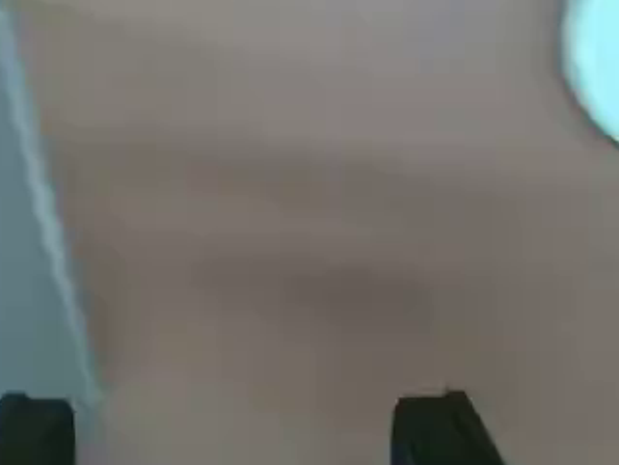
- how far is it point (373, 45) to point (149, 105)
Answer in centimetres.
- Around 17.6 cm.
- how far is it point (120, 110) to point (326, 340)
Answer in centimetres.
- Around 24.4 cm.
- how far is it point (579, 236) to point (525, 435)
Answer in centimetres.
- Around 17.0 cm.
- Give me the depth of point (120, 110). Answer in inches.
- 22.3 in from the camera.
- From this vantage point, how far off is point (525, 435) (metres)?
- 0.624 m or so.
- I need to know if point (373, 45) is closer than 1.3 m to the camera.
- Yes
